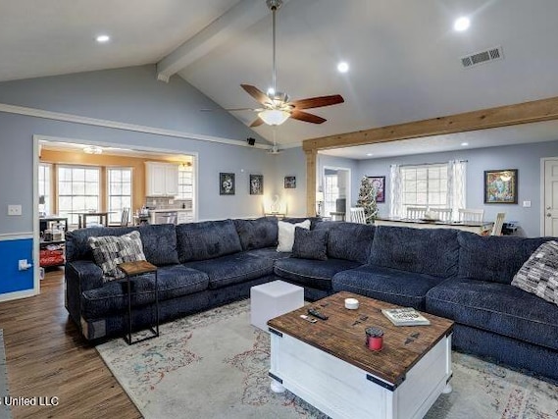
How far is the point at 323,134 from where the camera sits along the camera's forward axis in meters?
6.35

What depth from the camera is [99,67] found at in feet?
15.1

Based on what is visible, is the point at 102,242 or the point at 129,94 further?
the point at 129,94

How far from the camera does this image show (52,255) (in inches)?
223

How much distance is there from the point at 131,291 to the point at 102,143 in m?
2.98

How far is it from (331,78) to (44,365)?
4649 millimetres

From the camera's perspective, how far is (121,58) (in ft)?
14.7

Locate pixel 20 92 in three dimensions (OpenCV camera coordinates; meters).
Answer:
(-3.38, -1.53, 4.15)

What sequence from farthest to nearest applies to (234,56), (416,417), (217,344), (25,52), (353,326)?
(234,56) → (25,52) → (217,344) → (353,326) → (416,417)

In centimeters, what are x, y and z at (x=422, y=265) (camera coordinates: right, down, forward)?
(156, 61, 333)

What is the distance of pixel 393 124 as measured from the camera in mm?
5291

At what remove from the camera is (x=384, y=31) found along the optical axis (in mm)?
3561

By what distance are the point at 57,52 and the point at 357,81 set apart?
3.78 meters

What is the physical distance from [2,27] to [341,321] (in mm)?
3564

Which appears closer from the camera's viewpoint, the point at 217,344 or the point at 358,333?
the point at 358,333

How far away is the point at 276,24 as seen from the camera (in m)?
3.84

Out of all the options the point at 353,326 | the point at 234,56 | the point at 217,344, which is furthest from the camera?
the point at 234,56

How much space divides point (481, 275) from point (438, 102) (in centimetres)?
269

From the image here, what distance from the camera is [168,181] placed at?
9.60 meters

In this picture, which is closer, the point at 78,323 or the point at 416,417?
the point at 416,417

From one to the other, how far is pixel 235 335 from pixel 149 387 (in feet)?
3.02

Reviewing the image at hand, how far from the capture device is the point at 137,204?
30.4ft

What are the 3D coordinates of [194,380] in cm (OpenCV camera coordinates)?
(-61, 124, 227)
